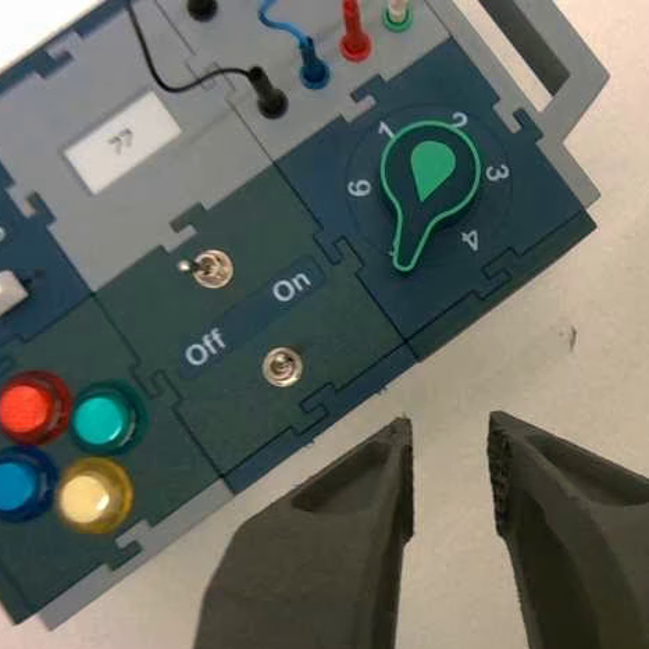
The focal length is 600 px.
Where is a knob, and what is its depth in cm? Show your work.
Pixel: (431, 185)
Edges: (387, 196), (474, 196)
Apparent span = 474 - 387 = 87 px
Real span ≈ 3.6 cm
Distance from the camera = focal length * real span / apparent span = 600 * 3.6 / 87 = 24.8 cm
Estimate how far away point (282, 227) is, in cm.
26.6
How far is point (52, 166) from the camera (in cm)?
26.8
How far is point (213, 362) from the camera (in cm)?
26.3
